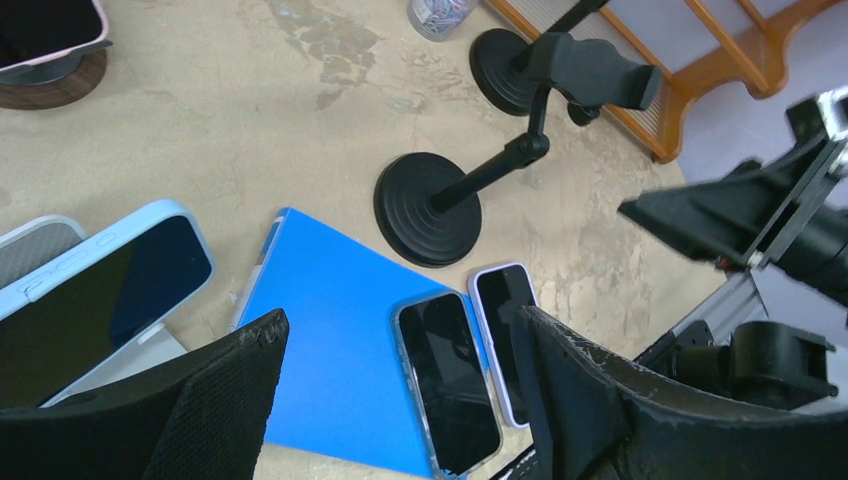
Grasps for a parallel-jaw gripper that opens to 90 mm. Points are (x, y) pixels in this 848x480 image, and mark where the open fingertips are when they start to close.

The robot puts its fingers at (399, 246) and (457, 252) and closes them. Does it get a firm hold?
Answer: No

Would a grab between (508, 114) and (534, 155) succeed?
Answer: No

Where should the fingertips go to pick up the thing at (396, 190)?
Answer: [[498, 96], [544, 173]]

